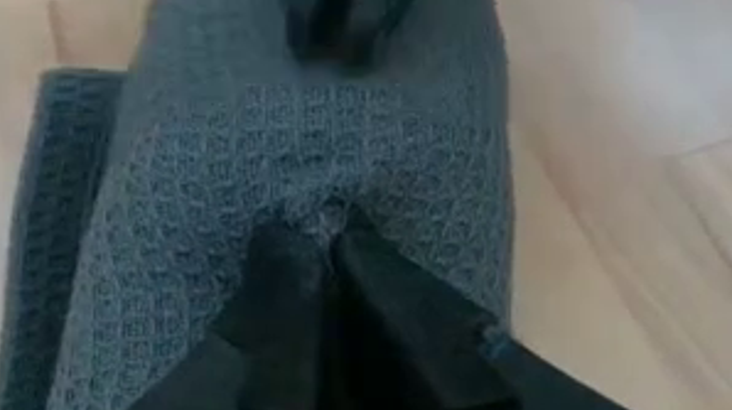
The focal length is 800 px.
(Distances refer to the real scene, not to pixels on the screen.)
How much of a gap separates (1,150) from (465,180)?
0.294 ft

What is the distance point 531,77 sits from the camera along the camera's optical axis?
17.9cm

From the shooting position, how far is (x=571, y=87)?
18.0cm

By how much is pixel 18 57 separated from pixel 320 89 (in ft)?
0.265

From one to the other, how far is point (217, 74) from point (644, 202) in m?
0.098

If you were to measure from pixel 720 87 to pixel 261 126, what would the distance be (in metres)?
0.126

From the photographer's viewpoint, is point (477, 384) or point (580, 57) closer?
point (477, 384)

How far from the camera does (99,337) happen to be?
9.8 cm

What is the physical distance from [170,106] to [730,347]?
11.3 centimetres

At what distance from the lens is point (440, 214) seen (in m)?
0.113

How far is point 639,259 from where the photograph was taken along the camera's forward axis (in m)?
0.163

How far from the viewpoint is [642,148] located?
17.6 cm

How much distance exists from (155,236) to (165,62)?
0.098 ft

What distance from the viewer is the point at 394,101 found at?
11.4cm

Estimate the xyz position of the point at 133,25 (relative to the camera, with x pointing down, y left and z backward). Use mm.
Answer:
(-39, 50, -165)

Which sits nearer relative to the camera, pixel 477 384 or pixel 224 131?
pixel 477 384

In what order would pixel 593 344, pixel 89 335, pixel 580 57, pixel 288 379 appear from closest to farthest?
pixel 288 379
pixel 89 335
pixel 593 344
pixel 580 57

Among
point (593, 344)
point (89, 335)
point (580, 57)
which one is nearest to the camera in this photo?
point (89, 335)

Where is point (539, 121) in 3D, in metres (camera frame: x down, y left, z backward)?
(-0.018, -0.036, -0.174)

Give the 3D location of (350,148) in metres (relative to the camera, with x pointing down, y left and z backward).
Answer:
(-0.008, 0.003, -0.108)

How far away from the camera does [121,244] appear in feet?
0.332

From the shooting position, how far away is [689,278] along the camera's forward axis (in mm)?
164
